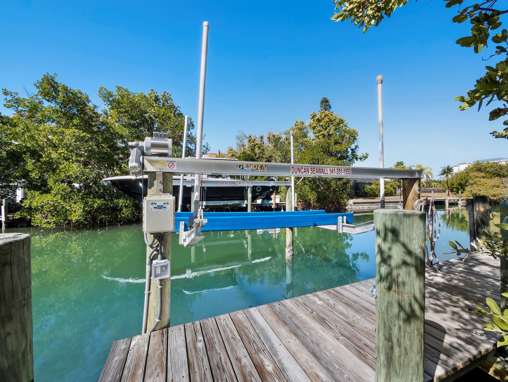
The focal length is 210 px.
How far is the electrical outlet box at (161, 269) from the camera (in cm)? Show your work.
Edge pixels: (160, 259), (160, 279)
Physical size ≈ 17.8 cm
Size in pixels = 279 - 259 = 20 px
Depth = focal length × physical size / size in pixels = 210 × 17.8 / 20 = 186.9 cm
